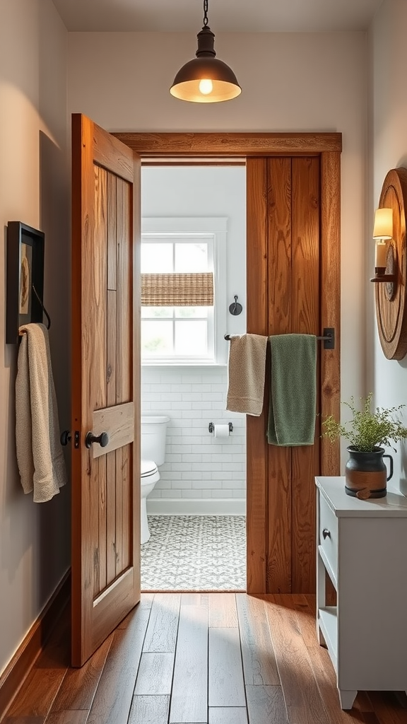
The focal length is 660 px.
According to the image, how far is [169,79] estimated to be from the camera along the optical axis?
3.14m

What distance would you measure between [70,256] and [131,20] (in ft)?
3.70

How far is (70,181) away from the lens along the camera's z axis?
3.18m

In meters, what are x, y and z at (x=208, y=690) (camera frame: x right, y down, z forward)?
(0.02, 1.15, 2.30)

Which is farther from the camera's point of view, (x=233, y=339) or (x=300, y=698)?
(x=233, y=339)

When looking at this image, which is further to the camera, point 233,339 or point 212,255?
point 212,255

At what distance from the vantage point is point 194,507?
4613mm

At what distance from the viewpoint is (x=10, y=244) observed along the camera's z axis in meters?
2.25

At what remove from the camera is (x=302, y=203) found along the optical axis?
10.5 ft

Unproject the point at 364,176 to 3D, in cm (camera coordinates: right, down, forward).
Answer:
(77, -89, 315)

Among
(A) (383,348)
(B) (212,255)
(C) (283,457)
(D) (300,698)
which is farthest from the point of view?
(B) (212,255)

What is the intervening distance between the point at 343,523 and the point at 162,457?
2429 millimetres

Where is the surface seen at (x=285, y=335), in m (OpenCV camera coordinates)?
(0.40, -0.13, 3.16)

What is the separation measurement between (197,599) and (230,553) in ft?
2.37

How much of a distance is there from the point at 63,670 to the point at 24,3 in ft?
8.22

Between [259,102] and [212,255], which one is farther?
[212,255]

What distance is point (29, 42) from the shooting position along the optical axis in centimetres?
252

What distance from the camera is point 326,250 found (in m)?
3.15

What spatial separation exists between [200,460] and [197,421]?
0.91 feet

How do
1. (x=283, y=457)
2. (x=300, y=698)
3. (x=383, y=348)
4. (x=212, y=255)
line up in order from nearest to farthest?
(x=300, y=698) → (x=383, y=348) → (x=283, y=457) → (x=212, y=255)

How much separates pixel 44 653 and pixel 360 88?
113 inches

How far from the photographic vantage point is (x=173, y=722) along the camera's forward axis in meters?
2.10

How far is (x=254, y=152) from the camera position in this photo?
315 centimetres
